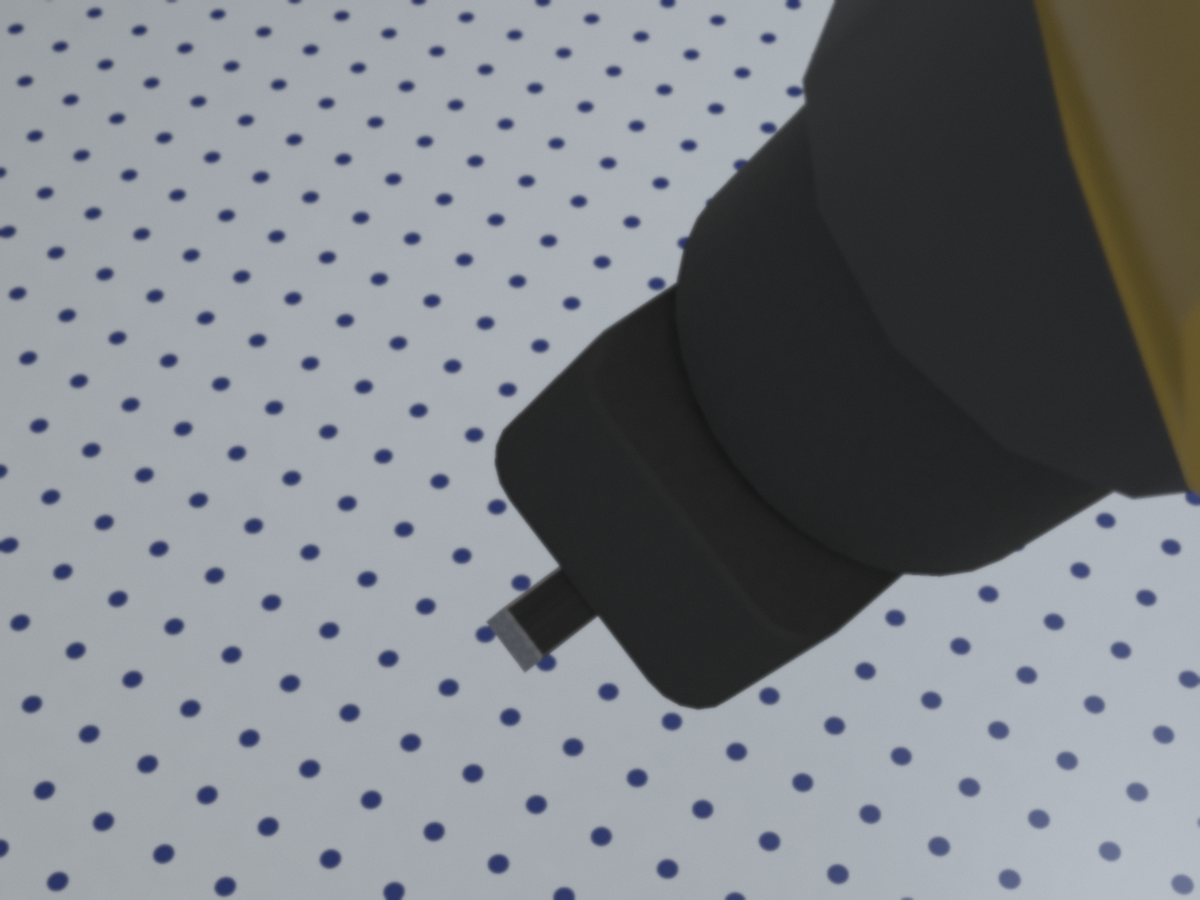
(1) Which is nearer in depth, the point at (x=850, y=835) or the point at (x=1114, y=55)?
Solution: The point at (x=1114, y=55).
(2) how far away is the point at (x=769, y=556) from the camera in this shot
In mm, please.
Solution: 278 mm.
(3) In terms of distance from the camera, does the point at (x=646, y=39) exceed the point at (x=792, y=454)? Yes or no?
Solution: Yes.
